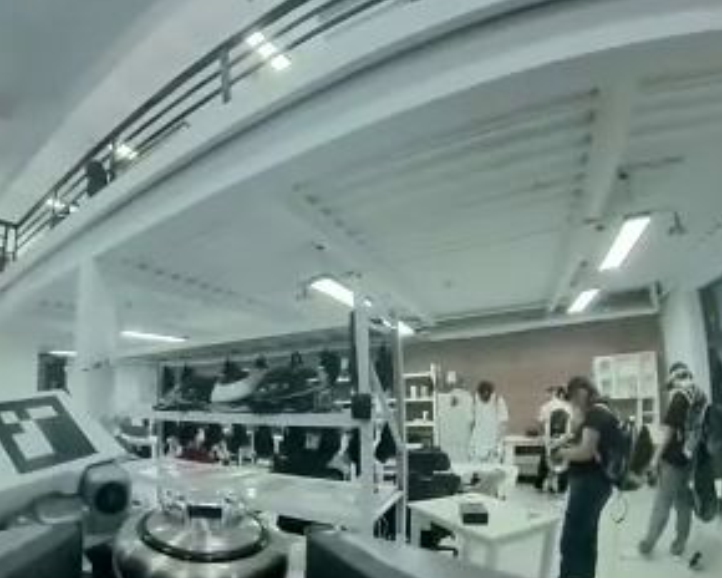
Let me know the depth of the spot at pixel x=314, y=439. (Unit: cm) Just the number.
234.0
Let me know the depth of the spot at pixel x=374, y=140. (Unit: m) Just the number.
1.909
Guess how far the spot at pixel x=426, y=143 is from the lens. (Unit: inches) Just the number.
97.1
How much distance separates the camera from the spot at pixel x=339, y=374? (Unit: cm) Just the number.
235.3
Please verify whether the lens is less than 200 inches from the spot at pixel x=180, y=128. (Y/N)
Y
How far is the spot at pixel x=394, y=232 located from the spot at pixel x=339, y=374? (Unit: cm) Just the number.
177.1
